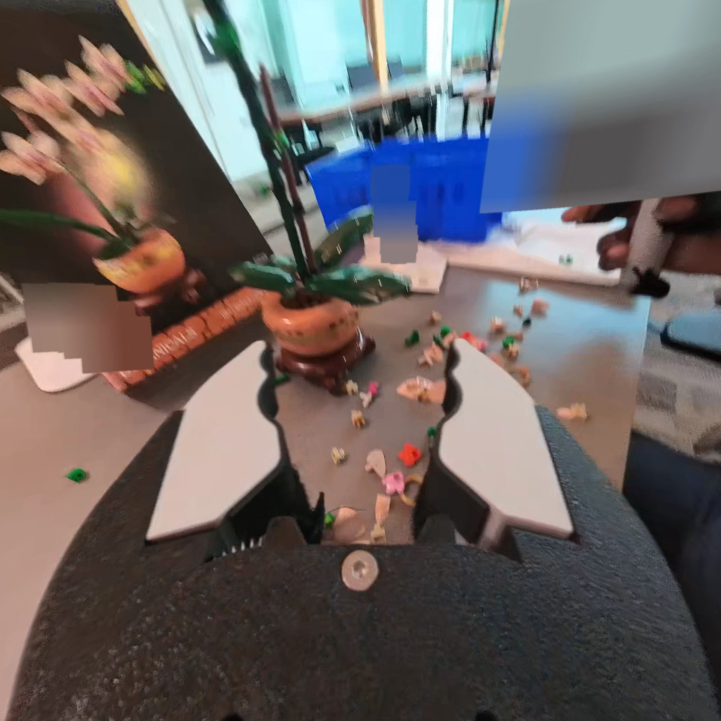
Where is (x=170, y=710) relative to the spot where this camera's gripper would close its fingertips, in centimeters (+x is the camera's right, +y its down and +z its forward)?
(-2.4, 5.2, -10.7)

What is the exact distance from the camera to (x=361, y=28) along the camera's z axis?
15.506ft

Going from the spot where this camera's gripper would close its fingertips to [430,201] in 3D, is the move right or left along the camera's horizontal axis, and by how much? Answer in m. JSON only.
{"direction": "right", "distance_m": 0.095}

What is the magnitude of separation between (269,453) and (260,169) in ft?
19.128

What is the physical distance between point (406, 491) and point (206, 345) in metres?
0.264

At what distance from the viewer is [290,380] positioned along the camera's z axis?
278 mm

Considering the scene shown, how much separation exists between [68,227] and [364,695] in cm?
32.4

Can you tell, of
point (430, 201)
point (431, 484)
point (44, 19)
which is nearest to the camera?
point (431, 484)

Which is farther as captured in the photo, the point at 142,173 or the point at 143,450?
the point at 142,173

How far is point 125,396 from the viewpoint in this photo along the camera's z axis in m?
0.288

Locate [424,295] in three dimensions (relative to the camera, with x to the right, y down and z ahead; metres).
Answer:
(0.074, -0.076, 0.354)

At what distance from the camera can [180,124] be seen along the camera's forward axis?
0.275 m

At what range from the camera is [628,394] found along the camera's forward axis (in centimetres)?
22.3

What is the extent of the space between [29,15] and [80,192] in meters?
0.124

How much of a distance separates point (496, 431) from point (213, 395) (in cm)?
8.3

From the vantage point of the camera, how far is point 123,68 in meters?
0.251

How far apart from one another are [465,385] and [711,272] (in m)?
0.266

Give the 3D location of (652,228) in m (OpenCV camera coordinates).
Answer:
(0.206, -0.093, 0.214)

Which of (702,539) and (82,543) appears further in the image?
(702,539)

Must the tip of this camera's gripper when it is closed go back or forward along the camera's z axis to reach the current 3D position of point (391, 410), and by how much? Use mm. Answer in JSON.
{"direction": "forward", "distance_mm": 95}

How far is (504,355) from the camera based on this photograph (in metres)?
0.267

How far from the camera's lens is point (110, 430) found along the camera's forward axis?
0.850ft

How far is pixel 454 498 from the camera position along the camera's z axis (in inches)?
2.71

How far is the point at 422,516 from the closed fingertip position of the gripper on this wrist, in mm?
112

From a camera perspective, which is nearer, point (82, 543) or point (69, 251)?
point (82, 543)

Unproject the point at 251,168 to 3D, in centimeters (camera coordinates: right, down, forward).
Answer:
(-170.7, -299.9, 473.2)

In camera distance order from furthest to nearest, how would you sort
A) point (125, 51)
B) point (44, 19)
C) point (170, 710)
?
point (125, 51) > point (44, 19) > point (170, 710)
